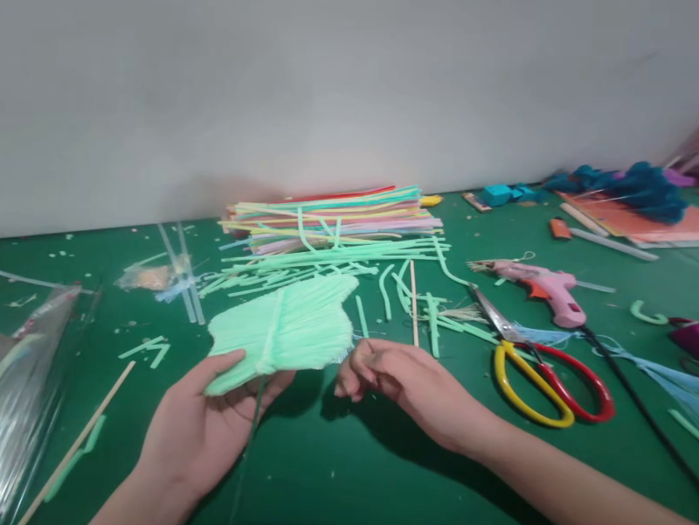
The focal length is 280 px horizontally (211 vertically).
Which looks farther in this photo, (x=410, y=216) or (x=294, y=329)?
(x=410, y=216)

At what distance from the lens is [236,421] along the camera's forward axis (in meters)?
0.213

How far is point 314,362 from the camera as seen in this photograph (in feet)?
0.627

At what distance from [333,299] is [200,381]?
13.8cm

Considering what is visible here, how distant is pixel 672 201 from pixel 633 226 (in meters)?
0.082

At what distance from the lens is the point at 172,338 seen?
31.8 centimetres

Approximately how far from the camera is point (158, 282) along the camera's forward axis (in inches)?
14.32

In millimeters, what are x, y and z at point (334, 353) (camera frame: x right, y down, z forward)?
(-11, 84, 196)

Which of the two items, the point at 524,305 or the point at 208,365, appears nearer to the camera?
the point at 208,365

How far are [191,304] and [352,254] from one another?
243 millimetres

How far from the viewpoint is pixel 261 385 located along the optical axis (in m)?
0.221

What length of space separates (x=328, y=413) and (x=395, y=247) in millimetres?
296

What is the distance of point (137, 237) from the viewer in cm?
45.5

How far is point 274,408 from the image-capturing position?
26.5 cm

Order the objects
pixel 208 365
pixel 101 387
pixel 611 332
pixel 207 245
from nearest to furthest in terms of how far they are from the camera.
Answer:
pixel 208 365
pixel 101 387
pixel 611 332
pixel 207 245

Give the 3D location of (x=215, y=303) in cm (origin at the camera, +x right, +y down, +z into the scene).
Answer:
(-18.1, 7.2, 36.1)

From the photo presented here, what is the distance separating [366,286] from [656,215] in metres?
0.569

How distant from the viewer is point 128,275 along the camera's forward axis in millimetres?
371

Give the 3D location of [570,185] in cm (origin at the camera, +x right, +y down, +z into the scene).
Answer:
(45.1, -20.9, 61.7)

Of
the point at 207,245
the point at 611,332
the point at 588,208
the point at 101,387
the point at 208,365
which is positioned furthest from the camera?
the point at 588,208

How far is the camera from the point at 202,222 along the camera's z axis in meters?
0.496

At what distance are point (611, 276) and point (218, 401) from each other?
1.779 ft

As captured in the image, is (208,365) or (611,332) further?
(611,332)
